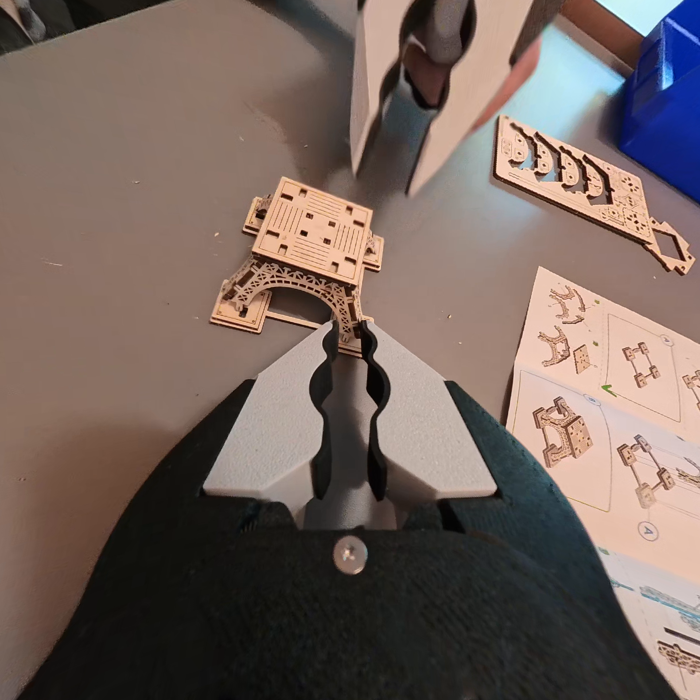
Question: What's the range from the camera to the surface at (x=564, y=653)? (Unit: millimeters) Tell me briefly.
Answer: The distance between the lens and the surface at (x=564, y=653) is 40 mm.

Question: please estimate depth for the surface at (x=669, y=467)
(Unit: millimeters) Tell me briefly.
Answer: The z-distance from the camera to the surface at (x=669, y=467) is 154 mm.

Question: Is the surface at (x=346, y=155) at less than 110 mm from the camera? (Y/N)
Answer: N

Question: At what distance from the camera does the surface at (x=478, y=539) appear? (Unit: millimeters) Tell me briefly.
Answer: In this image, the depth of the surface at (x=478, y=539) is roughly 52 mm.

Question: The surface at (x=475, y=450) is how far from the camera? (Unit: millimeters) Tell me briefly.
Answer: Seen from the camera, the surface at (x=475, y=450) lies at a depth of 72 mm.

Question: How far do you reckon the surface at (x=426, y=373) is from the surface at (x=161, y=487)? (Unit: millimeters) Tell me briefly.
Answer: The surface at (x=161, y=487) lies at a distance from the surface at (x=426, y=373) of about 78 mm.

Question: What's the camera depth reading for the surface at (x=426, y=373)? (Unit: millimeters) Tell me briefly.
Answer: The range from the camera to the surface at (x=426, y=373) is 98 mm.

